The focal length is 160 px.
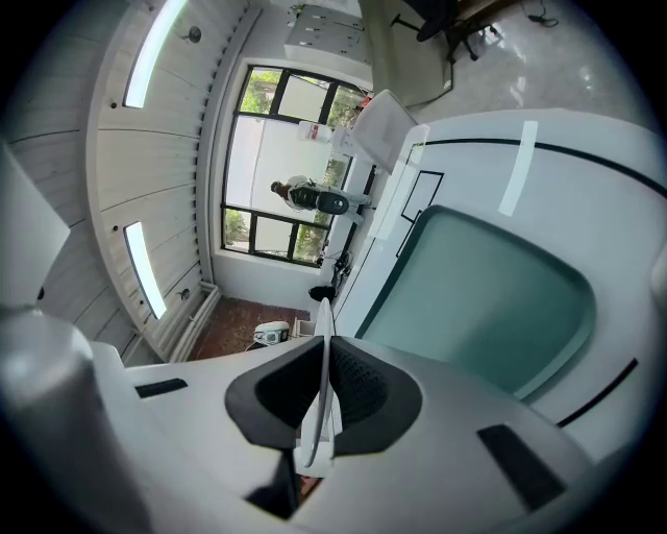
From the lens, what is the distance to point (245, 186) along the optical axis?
258.0cm

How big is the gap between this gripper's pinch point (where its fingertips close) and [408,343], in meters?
0.180

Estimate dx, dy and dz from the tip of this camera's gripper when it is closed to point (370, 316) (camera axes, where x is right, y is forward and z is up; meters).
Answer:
(0.090, 0.220, -0.062)

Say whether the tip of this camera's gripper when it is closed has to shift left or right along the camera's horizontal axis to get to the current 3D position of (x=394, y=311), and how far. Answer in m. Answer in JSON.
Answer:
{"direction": "right", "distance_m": 0.120}

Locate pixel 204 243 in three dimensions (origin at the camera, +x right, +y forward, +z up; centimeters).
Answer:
(-251.2, 261.2, 39.2)

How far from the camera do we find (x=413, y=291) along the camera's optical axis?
0.233 m

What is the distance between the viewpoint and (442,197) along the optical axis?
7.94 inches

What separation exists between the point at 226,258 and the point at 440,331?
362.8 centimetres

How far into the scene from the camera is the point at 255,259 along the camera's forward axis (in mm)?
3128

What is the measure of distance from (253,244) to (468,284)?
357.5cm

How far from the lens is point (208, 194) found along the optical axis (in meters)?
2.265

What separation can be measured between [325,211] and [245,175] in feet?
5.756

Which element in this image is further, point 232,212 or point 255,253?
point 255,253

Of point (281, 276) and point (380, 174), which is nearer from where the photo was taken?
point (380, 174)

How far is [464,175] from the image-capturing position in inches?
6.42

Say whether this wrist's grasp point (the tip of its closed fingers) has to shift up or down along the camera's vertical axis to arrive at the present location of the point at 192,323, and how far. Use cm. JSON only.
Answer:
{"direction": "down", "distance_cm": 102.0}

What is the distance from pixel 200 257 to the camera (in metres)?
2.736

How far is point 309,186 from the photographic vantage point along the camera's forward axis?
2.094m

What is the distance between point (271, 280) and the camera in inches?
129.57

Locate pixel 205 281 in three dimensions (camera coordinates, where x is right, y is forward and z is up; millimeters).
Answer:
(-2885, 3037, -406)

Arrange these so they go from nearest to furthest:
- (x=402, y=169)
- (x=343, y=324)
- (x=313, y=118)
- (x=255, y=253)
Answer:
(x=402, y=169), (x=343, y=324), (x=313, y=118), (x=255, y=253)

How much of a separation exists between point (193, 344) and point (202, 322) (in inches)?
18.81

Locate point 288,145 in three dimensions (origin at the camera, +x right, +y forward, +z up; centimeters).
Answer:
(-76.0, 231.5, 204.8)

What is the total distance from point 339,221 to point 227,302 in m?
3.119

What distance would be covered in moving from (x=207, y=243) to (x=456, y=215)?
3.645 m

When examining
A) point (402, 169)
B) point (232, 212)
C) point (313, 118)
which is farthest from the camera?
point (232, 212)

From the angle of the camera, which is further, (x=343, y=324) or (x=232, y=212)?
(x=232, y=212)
